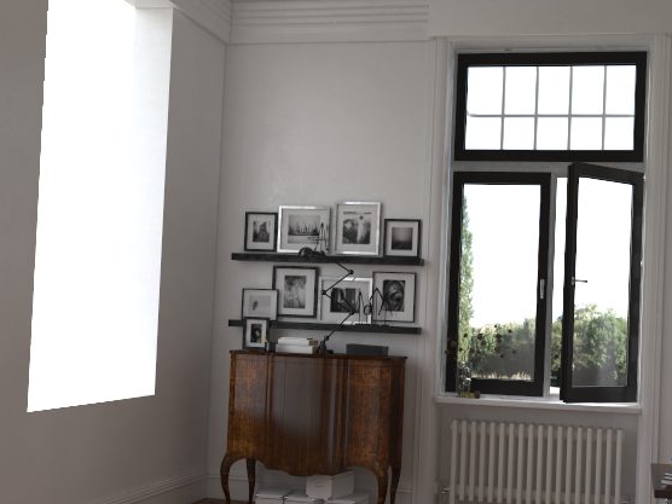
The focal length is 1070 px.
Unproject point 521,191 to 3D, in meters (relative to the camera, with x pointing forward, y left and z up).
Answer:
(8.36, -1.46, 0.47)

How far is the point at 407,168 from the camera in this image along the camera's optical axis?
8.33m

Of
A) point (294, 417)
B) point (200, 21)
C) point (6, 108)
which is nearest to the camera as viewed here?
point (6, 108)

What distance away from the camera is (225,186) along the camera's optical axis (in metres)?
8.73

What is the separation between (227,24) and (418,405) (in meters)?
3.39

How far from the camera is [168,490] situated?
7874 millimetres

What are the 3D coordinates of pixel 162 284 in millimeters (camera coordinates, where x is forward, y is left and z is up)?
(7758, 1236, -236)

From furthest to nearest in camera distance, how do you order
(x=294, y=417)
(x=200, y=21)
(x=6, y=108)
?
1. (x=200, y=21)
2. (x=294, y=417)
3. (x=6, y=108)

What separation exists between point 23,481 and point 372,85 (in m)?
4.06

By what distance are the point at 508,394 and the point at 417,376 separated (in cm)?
74

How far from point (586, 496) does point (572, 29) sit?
3.49 meters

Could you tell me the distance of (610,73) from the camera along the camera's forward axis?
8.24 m

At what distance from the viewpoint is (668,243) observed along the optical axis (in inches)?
305

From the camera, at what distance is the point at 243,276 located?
28.3 ft

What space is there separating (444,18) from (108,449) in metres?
4.00

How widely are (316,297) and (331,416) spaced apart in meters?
1.14

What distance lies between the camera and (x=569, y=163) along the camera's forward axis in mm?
8258

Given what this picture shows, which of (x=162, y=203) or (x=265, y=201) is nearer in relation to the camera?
(x=162, y=203)

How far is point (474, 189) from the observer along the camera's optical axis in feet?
27.8

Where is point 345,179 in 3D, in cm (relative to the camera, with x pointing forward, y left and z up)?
(846, -7, 57)

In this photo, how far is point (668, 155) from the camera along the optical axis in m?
7.80

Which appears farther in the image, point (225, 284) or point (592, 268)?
point (225, 284)

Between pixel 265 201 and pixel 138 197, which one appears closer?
pixel 138 197
